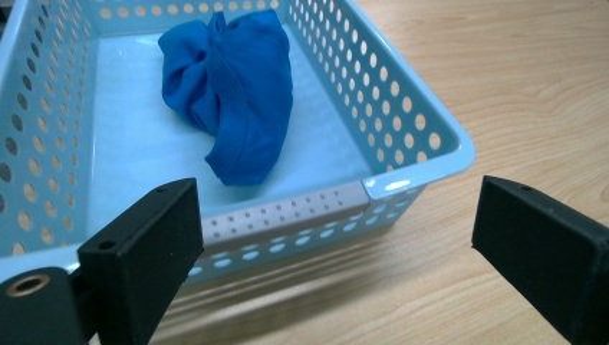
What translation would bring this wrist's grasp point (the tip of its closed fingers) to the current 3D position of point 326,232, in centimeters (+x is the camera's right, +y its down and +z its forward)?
(0.3, 2.7, 6.6)

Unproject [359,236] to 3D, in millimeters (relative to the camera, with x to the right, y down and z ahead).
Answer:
(37, 42, 208)

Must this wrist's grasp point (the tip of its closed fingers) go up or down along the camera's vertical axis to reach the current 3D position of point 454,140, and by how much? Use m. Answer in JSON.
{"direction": "up", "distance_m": 0.024}

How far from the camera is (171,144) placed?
0.766 feet

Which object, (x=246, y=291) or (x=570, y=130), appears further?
(x=570, y=130)

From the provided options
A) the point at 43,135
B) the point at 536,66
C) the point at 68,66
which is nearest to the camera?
the point at 43,135

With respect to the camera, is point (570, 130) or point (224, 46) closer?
point (224, 46)

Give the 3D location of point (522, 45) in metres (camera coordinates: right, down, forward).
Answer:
(0.276, -0.162, 0.392)

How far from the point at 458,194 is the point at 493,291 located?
7.2 cm

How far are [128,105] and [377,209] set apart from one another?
212 millimetres

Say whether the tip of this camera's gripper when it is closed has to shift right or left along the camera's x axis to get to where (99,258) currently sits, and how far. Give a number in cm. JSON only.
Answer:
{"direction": "left", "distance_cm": 4.7}

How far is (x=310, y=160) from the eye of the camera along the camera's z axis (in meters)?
0.239

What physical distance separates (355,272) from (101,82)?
25.8 centimetres

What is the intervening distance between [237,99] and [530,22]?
46.4cm

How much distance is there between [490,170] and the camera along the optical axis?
0.258 metres

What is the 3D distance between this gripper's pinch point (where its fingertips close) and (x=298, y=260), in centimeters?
9.4

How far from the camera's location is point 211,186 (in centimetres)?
21.7

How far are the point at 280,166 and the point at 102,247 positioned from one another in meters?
0.176

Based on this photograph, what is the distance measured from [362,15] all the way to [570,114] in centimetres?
25.6

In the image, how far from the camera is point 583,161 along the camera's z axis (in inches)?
10.89

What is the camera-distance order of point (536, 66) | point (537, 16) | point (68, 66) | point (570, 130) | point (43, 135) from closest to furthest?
1. point (43, 135)
2. point (68, 66)
3. point (570, 130)
4. point (536, 66)
5. point (537, 16)

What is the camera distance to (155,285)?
2.63 inches

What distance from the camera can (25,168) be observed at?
0.469ft

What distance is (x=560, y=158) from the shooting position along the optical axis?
275 millimetres

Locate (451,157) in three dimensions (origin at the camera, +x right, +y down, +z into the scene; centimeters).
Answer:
(6.8, -0.7, 14.5)

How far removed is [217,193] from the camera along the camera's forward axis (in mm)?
214

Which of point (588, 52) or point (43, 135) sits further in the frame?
point (588, 52)
